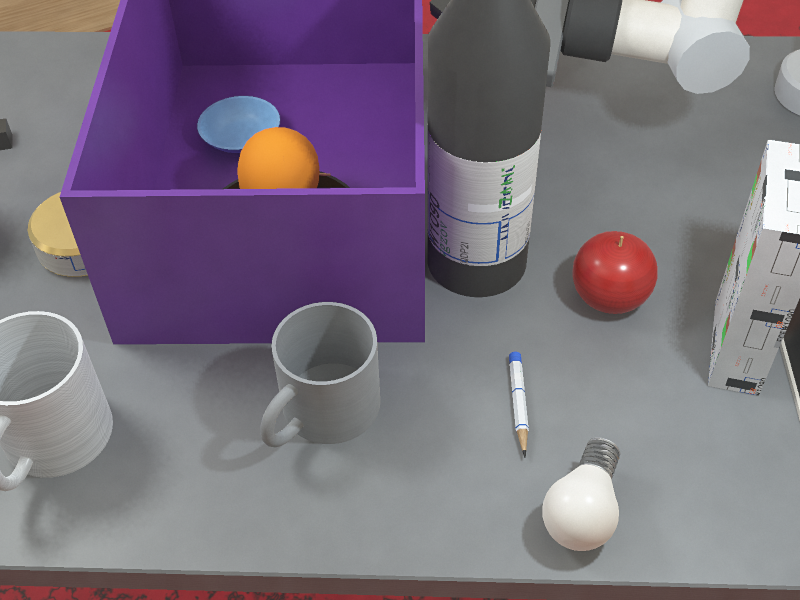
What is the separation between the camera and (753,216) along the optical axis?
758 millimetres

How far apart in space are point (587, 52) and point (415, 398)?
12.90 inches

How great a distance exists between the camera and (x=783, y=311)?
75.4 cm

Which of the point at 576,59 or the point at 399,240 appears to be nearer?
the point at 399,240

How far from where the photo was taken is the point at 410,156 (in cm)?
101.8

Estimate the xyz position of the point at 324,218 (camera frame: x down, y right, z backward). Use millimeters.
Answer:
(-59, -55, -763)

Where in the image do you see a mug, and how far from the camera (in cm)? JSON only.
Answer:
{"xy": [324, 356], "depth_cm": 84.7}

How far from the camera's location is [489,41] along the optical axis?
0.72 meters

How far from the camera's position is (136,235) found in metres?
0.78

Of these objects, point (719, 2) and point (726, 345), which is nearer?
point (726, 345)

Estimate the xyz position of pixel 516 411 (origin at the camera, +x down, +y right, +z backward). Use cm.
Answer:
(8.7, 9.1, -81.7)

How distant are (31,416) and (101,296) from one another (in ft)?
0.42

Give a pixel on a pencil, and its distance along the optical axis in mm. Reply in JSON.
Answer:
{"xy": [519, 399], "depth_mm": 822}

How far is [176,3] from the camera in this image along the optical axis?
41.69 inches

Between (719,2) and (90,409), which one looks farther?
(719,2)

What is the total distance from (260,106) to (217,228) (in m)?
0.31

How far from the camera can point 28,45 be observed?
115.1 centimetres

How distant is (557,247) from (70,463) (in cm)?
45.0

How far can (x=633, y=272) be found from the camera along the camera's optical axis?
33.20 inches
